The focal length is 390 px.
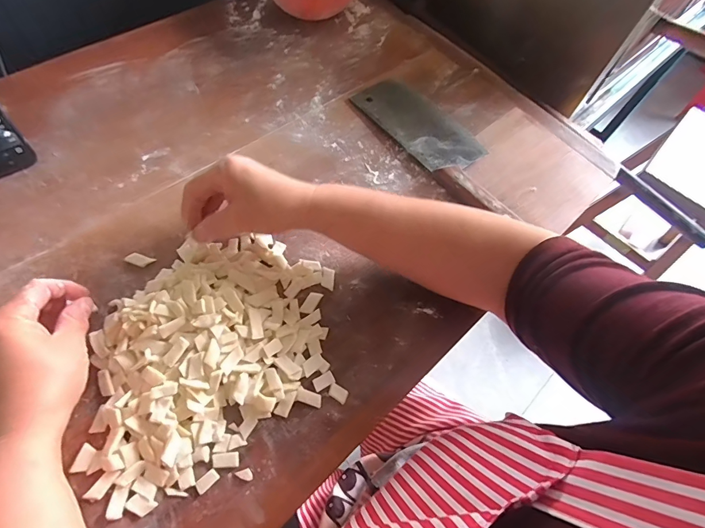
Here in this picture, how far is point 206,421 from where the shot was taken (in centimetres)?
31.3

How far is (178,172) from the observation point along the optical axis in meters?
0.439

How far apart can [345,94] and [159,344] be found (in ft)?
1.292

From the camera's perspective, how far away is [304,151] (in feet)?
1.558

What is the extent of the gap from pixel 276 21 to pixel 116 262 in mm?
456

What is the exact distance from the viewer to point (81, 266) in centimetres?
37.3

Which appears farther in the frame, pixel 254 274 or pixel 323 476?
pixel 254 274

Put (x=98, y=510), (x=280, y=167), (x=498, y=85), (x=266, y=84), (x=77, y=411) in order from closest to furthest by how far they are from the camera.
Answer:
(x=98, y=510), (x=77, y=411), (x=280, y=167), (x=266, y=84), (x=498, y=85)

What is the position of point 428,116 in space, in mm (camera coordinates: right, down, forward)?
(102, -198, 525)

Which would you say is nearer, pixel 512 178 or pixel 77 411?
pixel 77 411

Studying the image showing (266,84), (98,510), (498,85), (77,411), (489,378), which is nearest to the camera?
(98,510)

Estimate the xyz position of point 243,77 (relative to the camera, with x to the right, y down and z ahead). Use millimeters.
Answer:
(-148, -254, 532)

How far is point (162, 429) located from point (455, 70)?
23.28 inches

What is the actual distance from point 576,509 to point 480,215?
0.215 m

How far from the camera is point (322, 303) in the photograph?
37.9cm

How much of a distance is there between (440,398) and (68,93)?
26.35 inches

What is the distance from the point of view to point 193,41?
1.838 ft

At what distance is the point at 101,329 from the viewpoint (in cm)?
34.3

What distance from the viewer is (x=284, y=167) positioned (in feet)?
1.497

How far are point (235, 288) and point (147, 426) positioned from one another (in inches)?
5.05

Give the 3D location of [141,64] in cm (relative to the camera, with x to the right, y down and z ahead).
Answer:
(-28.5, -27.0, 52.9)

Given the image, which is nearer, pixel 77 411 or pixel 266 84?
pixel 77 411

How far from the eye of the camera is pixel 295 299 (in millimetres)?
376
